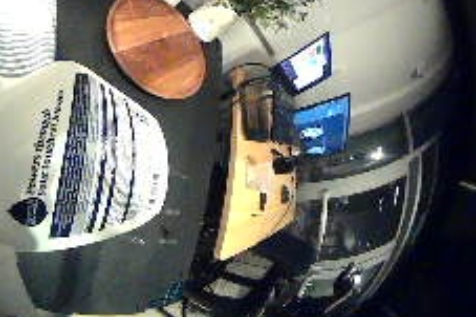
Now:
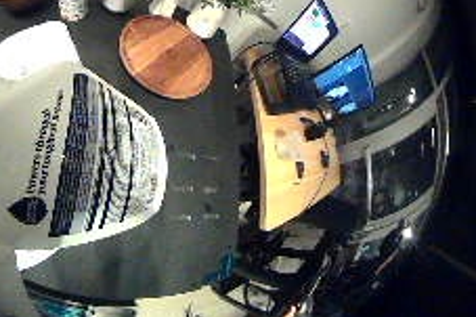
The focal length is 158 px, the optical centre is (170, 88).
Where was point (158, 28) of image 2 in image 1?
[156, 12]
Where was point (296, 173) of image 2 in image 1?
[259, 204]
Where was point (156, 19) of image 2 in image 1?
[157, 3]
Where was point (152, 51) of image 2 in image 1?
[142, 34]
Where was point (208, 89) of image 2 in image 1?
[195, 96]
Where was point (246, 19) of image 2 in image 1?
[245, 37]
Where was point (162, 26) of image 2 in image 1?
[162, 12]
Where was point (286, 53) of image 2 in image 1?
[278, 81]
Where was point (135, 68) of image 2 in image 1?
[118, 46]
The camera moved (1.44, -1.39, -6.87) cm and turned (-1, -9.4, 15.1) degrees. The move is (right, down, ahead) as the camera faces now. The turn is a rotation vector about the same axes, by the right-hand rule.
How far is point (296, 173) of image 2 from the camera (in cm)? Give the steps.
Same point in image 1: (259, 204)
Lens distortion: too large to triangulate
Estimated depth ≈ 50.4 cm
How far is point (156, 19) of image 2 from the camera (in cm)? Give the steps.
Same point in image 1: (157, 3)
Lens distortion: too large to triangulate
Estimated depth ≈ 43.8 cm
